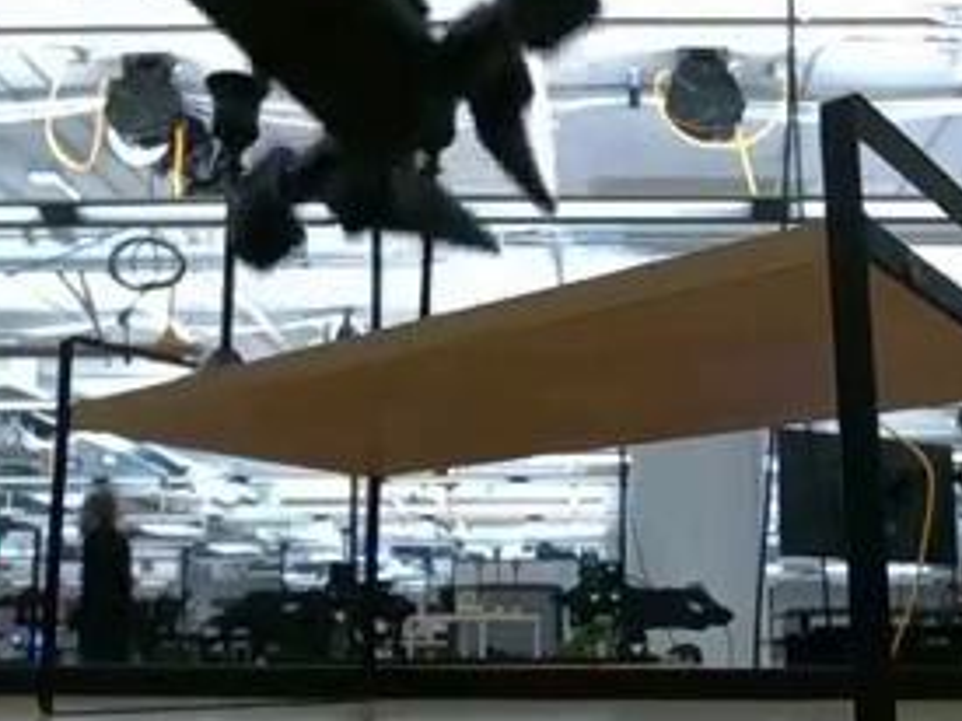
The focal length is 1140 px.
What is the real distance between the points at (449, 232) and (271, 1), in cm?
12.8
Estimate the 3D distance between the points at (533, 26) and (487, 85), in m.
0.039
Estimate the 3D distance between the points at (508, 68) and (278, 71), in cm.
9.0
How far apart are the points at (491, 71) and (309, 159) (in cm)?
8.5
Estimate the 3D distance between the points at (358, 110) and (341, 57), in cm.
2.2
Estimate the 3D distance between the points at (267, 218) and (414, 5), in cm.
10.4
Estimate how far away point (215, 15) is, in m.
0.404
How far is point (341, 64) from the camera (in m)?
0.420
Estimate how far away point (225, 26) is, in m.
0.408
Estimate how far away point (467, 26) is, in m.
0.446
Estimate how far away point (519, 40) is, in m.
0.425
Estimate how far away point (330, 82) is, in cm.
42.5
